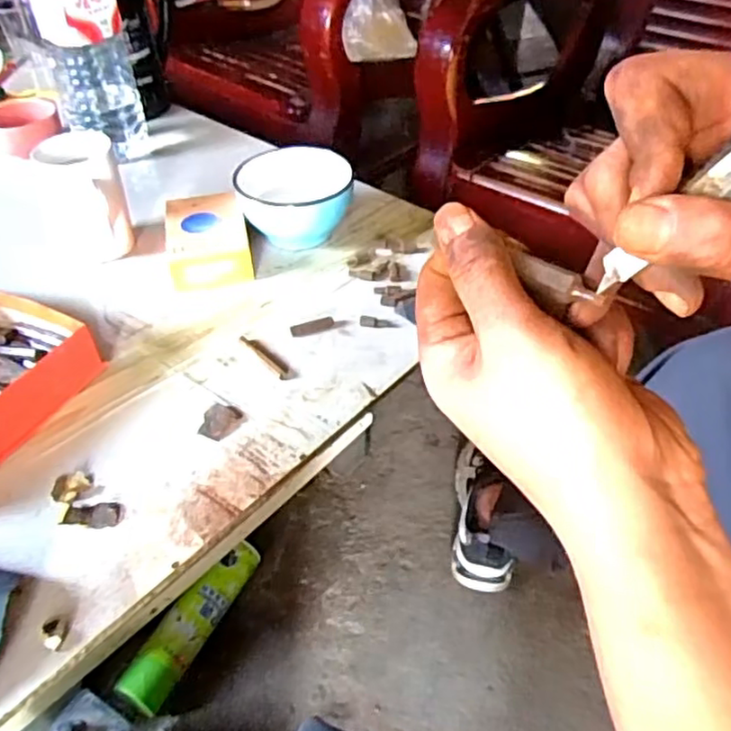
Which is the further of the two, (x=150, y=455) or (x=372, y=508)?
(x=372, y=508)

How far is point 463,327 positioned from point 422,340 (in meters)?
0.017

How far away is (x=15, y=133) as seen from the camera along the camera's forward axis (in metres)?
0.922

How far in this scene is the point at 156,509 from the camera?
1.703 ft

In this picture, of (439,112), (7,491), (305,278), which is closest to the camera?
(7,491)

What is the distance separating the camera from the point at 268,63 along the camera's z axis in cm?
155.7

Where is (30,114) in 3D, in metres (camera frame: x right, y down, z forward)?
(-0.491, -0.367, 0.949)

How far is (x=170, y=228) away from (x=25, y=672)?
0.469 metres

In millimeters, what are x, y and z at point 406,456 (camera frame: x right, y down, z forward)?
(70, 157, 1111)

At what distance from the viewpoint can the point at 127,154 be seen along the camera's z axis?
0.973 m

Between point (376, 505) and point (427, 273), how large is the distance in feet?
2.729

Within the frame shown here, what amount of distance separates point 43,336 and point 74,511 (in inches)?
8.06

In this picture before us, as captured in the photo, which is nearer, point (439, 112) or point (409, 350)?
point (409, 350)

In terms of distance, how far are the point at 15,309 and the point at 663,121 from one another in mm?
626

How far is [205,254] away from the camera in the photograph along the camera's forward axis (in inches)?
27.34

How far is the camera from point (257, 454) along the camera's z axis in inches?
21.87

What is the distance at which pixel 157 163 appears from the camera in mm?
949

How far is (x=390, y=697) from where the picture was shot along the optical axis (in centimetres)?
83.3

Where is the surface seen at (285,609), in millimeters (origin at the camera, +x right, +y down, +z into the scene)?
(-113, 346, 917)

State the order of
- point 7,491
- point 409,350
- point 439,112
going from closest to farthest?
point 7,491 < point 409,350 < point 439,112

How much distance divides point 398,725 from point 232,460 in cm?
47.2

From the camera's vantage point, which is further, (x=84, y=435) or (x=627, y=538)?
(x=84, y=435)

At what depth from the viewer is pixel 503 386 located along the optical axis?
0.204 meters
